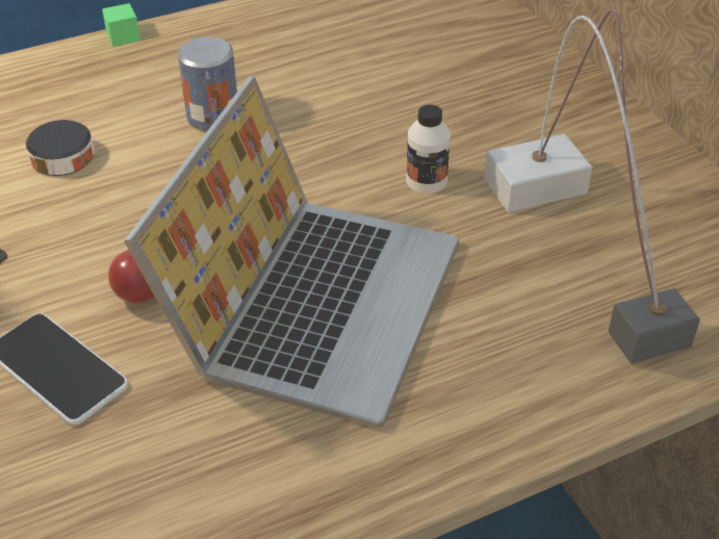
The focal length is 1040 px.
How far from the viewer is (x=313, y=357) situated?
3.680 ft

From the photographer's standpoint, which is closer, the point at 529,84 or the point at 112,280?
the point at 112,280

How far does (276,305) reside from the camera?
1.178 metres

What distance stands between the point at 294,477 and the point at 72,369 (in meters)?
0.278

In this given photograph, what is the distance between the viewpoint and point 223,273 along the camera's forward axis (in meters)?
1.140

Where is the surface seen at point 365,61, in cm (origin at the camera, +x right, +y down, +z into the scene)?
(0.9, -31.1, 156.5)

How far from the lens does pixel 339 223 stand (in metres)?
1.280

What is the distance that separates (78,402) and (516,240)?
1.799ft

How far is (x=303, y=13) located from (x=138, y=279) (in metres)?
0.680

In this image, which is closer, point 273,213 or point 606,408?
point 606,408

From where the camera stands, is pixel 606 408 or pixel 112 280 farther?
pixel 112 280

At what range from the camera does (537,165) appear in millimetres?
1306

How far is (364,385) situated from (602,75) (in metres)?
0.695

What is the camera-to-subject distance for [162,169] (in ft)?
4.526

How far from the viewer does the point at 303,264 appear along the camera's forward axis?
122.6 centimetres

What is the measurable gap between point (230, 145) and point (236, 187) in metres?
0.048

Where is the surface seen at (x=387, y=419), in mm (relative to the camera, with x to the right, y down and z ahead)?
(29, 155, 1077)

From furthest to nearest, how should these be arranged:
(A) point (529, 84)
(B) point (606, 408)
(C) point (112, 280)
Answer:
(A) point (529, 84)
(C) point (112, 280)
(B) point (606, 408)

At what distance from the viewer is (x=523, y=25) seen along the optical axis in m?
1.639

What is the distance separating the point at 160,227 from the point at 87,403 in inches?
8.02

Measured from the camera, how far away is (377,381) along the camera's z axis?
1.099 metres

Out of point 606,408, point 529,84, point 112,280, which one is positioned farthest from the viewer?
point 529,84

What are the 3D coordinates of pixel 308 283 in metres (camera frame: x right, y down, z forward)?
(-0.059, 0.016, 1.204)
